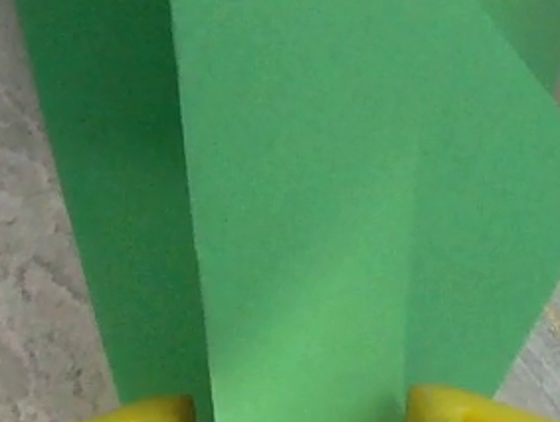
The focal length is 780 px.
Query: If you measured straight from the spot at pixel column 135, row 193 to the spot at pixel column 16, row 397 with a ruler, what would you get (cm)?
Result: About 3.2 cm.
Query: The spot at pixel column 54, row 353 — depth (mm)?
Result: The depth is 110 mm.
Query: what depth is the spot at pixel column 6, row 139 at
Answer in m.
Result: 0.113 m, roughly.
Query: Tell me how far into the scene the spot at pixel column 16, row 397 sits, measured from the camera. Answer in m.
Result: The camera is 0.107 m from the spot at pixel column 16, row 397.
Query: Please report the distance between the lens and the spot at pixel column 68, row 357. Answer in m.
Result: Its depth is about 0.110 m.
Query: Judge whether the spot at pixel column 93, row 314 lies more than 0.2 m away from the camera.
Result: No.
